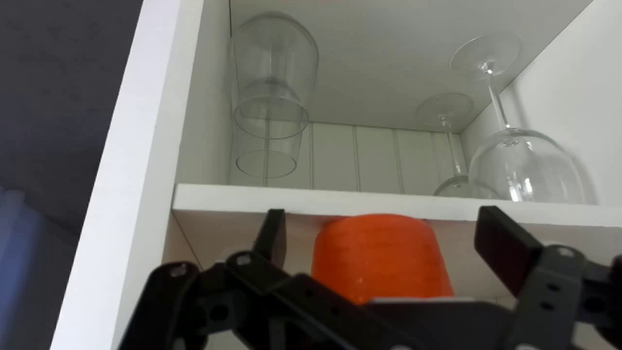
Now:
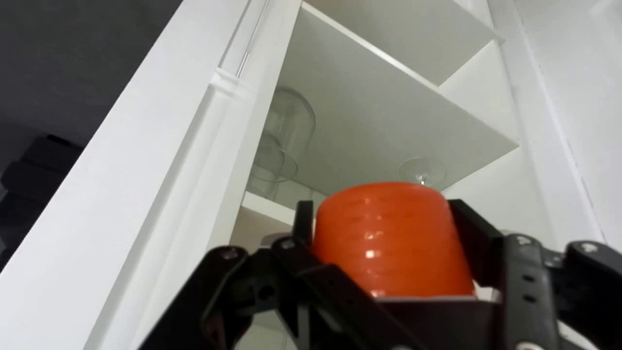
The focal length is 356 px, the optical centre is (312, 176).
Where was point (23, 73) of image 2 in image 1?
[84, 103]
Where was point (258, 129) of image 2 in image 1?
[185, 83]
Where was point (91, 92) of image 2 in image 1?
hidden
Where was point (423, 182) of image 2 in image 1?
[489, 70]
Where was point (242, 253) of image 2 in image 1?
on the gripper
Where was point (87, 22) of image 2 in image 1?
[110, 33]
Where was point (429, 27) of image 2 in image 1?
out of view
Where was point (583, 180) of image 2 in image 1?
out of view
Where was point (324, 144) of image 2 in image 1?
[345, 68]
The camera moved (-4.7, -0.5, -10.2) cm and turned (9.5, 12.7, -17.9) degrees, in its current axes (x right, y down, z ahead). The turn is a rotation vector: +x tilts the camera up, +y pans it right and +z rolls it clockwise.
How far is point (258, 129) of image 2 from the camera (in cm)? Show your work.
In image 1: (185, 83)
Lens distortion: small
With the camera's turn undone = (185, 83) rotated by (-9.5, -12.7, 17.9) degrees = (125, 88)
Disparity in x = 125 - 258 = -133 px
Pixels from centre = 125 - 312 = -187 px
Depth = (focal length * move right - pixels from centre * move ahead) / disparity = (356 * (-4.7) - (-187) * (-10.2)) / (-133) = (-1673.2 - 1907.4) / (-133) = -3580.6 / (-133) = 26.9 cm
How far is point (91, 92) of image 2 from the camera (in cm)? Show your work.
In image 1: hidden, so can't triangulate
Depth ~ 207.9 cm
